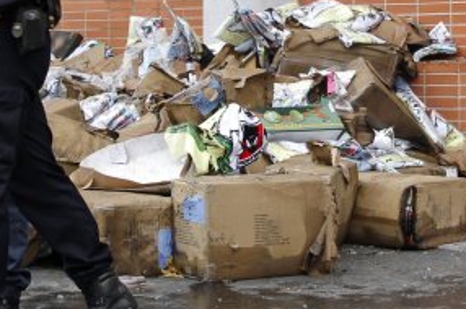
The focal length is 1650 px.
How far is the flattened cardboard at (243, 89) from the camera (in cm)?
941.4
